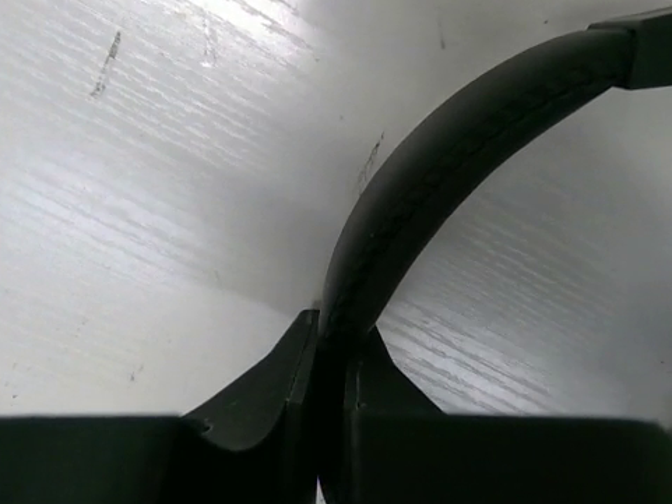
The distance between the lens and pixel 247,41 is 126 millimeters.
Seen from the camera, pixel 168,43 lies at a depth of 128 millimeters.
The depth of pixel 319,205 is 142 millimeters.
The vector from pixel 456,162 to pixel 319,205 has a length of 59 millimeters.
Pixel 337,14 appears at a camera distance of 123 millimeters.
